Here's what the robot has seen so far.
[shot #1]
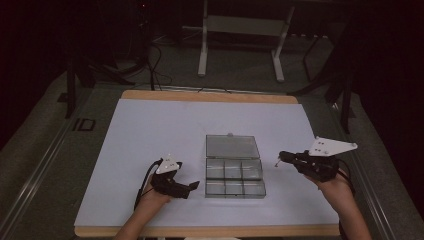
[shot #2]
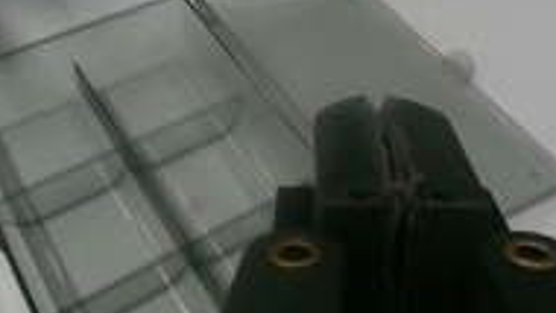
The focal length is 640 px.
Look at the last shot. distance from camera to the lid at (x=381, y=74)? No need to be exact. about 36cm
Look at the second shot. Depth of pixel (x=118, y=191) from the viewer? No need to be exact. about 30cm
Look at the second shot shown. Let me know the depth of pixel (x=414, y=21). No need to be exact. about 39cm
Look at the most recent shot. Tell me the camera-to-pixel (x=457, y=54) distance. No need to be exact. about 37cm
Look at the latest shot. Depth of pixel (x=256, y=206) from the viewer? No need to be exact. about 30cm
